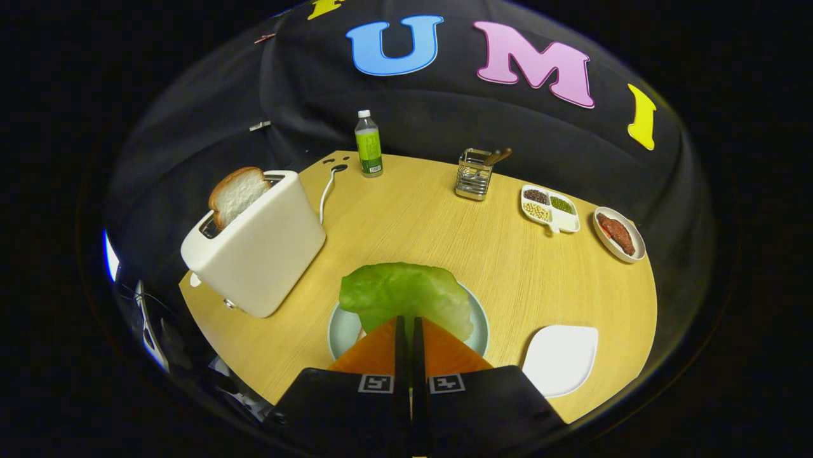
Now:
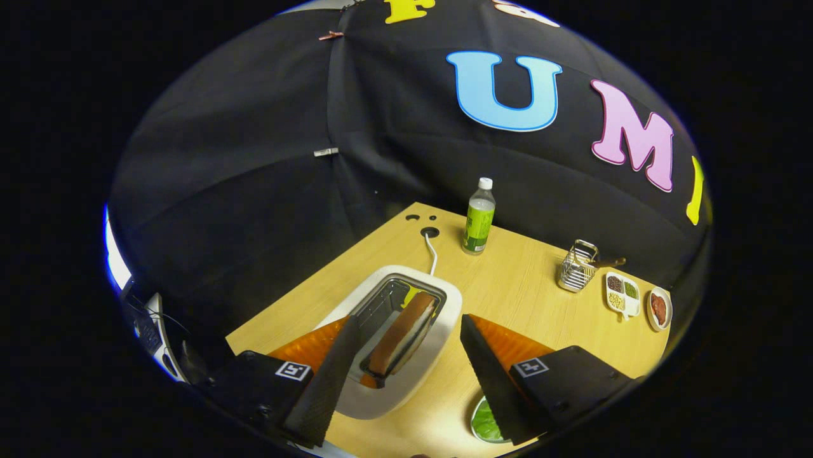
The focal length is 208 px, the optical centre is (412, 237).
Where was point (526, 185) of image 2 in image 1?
[423, 116]
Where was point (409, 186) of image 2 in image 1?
[331, 139]
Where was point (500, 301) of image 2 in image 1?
[385, 208]
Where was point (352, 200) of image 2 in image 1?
[287, 161]
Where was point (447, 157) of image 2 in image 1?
[353, 108]
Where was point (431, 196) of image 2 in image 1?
[350, 144]
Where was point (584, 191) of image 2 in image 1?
[482, 111]
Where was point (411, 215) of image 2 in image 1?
[328, 160]
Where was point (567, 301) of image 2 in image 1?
[466, 207]
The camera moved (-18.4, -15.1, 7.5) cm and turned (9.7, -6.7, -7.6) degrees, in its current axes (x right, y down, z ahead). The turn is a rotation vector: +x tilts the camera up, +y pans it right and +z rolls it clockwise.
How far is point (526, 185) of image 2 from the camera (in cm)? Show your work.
In image 1: (423, 116)
Lens distortion: too large to triangulate
Depth by eye ~ 53.6 cm
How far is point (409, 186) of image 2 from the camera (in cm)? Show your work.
In image 1: (331, 139)
Lens distortion: too large to triangulate
Depth by eye ~ 76.2 cm
